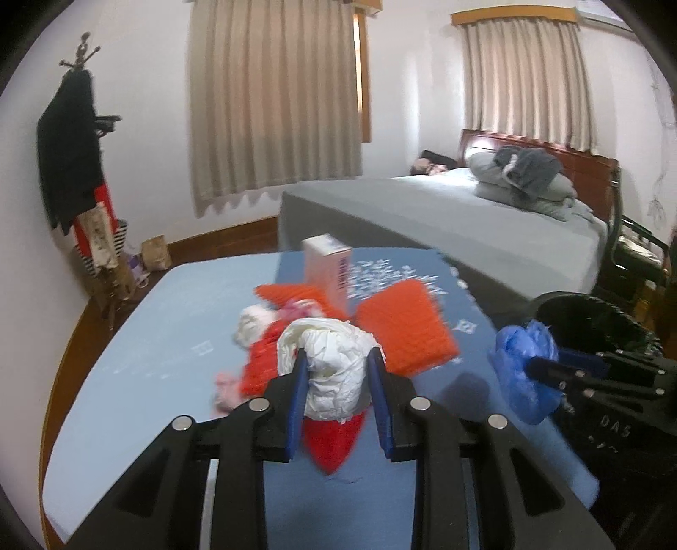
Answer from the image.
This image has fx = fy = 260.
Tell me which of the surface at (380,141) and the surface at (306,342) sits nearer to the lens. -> the surface at (306,342)
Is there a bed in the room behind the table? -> Yes, there is a bed behind the table.
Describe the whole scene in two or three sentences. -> A light blue table in a bedroom holds a pile of crumpled and folded items in red, orange, white and pink, along with a small upright box. Black gripper arms with blue tips reach in from the bottom, and another gripper on the right holds a crumpled blue item near a black bin-like container. Behind the table are a large bed with grey bedding, curtained windows and a coat stand with clothes on it.
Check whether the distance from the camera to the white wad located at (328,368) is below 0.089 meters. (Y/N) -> N
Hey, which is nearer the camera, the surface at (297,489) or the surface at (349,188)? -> the surface at (297,489)
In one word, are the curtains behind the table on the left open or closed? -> Closed
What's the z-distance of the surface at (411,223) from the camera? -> 0.877 meters
